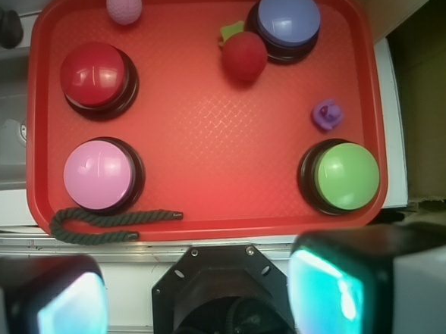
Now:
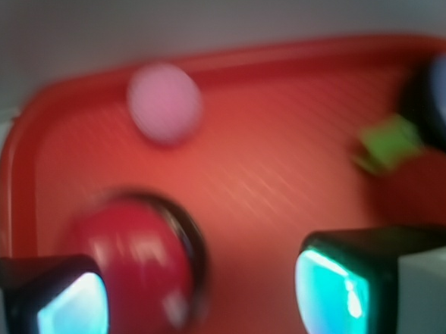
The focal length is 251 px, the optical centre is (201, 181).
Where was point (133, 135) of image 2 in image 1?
[106, 24]
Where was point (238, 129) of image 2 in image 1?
[161, 24]
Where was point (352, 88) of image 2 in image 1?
[223, 9]
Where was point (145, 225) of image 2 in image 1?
[108, 50]
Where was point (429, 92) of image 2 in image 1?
[255, 8]
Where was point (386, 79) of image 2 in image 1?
[243, 6]
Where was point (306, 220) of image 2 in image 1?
[190, 70]
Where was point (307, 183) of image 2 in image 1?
[192, 52]
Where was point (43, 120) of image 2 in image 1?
[58, 13]
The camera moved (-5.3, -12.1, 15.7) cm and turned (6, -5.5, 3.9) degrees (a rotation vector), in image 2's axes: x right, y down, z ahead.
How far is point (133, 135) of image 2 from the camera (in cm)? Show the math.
In image 1: (106, 24)
Lens distortion: too large to triangulate
Estimated depth ≈ 15.8 cm
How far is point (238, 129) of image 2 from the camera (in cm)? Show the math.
In image 1: (161, 24)
Lens distortion: too large to triangulate
Estimated depth ≈ 15.4 cm
